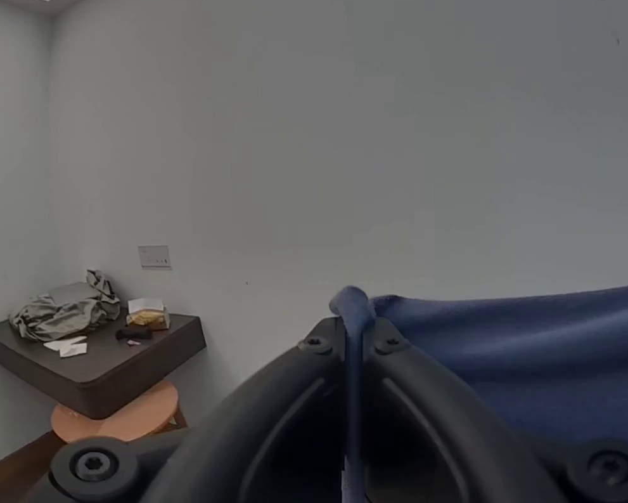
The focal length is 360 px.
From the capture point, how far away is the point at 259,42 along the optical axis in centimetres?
109.1

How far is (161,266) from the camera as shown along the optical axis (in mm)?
1434

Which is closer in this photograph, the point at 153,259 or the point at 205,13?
the point at 205,13

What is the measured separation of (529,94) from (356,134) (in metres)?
0.56

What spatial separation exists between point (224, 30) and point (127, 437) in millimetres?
1363

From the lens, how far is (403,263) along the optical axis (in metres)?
1.11

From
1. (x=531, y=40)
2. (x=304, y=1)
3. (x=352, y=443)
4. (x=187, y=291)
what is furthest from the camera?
(x=187, y=291)

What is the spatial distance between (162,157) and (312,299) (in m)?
0.79

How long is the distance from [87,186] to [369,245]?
133.3 cm

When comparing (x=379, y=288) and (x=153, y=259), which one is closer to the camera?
(x=379, y=288)

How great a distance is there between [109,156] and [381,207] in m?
1.20

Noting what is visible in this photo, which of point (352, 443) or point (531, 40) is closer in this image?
point (352, 443)

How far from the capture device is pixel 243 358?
1.41m

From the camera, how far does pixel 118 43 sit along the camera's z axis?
128.9 centimetres

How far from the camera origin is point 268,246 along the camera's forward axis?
124.9cm

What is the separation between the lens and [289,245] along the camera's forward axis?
1.22 metres

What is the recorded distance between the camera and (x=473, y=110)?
36.72 inches

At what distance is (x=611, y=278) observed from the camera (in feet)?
2.96

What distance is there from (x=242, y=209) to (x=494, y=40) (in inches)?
39.67

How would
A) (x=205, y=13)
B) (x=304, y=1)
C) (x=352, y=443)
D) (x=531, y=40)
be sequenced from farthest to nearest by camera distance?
1. (x=205, y=13)
2. (x=304, y=1)
3. (x=531, y=40)
4. (x=352, y=443)

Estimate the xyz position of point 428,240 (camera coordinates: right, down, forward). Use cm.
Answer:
(34.9, -2.7, 106.8)

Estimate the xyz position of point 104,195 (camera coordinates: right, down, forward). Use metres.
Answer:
(-0.960, -0.203, 1.469)

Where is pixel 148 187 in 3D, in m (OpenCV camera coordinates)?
(-0.680, -0.231, 1.369)
